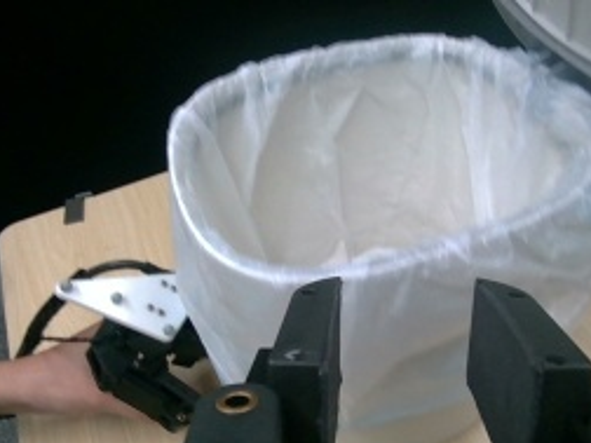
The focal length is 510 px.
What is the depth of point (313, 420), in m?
0.074
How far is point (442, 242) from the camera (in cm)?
20.5
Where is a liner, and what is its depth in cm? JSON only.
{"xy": [411, 198], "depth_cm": 41.3}
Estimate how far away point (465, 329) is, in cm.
23.5
